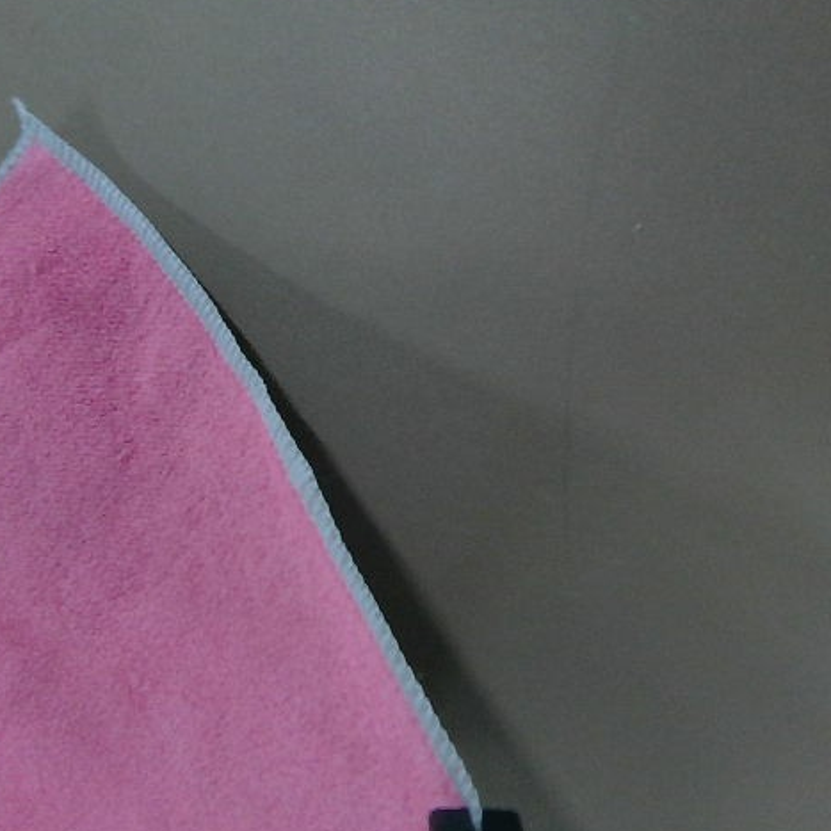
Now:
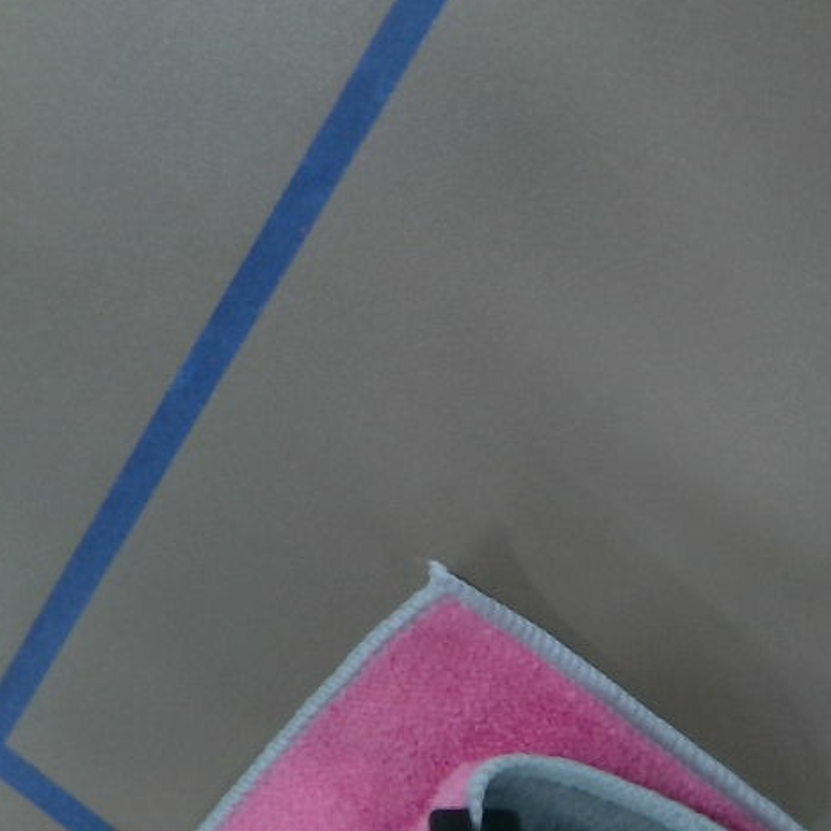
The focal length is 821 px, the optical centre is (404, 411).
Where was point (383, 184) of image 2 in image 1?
out of view
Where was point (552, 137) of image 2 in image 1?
out of view
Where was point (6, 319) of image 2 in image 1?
out of view
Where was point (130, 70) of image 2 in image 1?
out of view
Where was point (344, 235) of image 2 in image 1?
out of view
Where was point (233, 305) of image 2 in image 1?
out of view
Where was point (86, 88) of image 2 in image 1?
out of view
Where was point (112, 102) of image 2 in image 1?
out of view
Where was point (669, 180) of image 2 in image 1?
out of view
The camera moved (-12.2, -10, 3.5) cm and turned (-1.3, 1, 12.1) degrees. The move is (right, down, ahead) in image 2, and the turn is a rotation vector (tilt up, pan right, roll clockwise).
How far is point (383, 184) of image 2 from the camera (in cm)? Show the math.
Same point in image 1: out of view, so can't triangulate
Depth ≈ 18.9 cm
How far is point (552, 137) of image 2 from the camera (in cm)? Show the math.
Same point in image 1: out of view, so can't triangulate
Depth ≈ 18.1 cm
